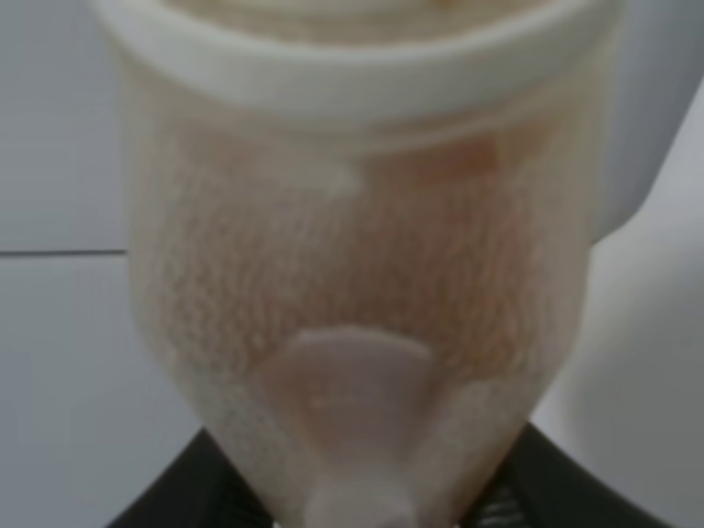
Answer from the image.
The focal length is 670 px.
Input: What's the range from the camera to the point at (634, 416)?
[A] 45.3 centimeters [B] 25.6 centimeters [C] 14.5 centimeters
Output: B
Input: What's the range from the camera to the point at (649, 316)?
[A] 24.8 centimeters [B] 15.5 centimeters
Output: A
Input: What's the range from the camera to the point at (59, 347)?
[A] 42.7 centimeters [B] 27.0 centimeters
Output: B
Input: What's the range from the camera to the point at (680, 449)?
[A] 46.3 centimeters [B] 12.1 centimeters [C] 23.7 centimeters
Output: C
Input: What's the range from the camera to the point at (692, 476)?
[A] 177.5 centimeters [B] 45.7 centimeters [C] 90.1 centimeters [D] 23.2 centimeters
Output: D
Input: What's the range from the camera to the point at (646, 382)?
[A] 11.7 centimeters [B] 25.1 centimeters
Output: B
